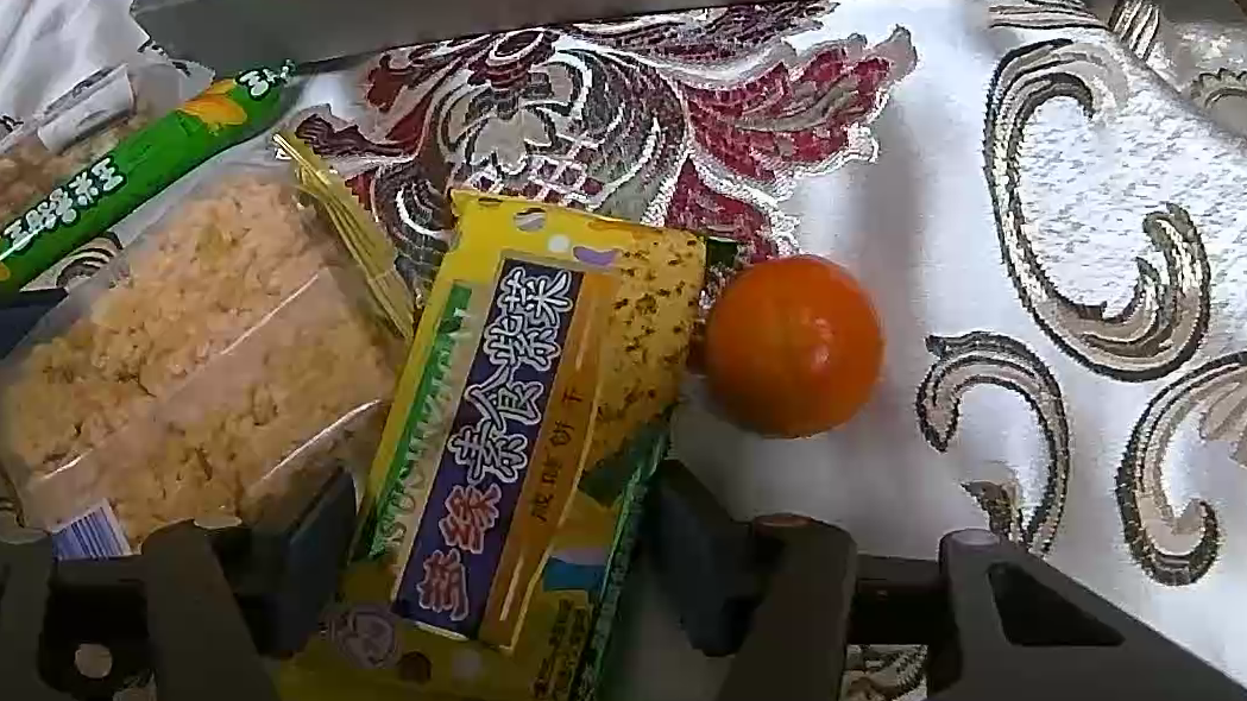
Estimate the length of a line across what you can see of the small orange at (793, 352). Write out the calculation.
True span ~ 3.3 cm
Edges: (793, 257), (793, 436)
Apparent span = 436 - 257 = 179 px
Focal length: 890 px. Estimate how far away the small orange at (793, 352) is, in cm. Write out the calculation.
Depth = focal length * true span / apparent span = 890 * 3.3 / 179 = 16.4 cm
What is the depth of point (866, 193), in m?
0.168
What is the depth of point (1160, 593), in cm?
11.6
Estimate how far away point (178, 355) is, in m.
0.192
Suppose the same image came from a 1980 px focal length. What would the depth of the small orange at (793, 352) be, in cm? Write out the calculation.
Depth = focal length * true span / apparent span = 1980 * 3.3 / 179 = 36.5 cm
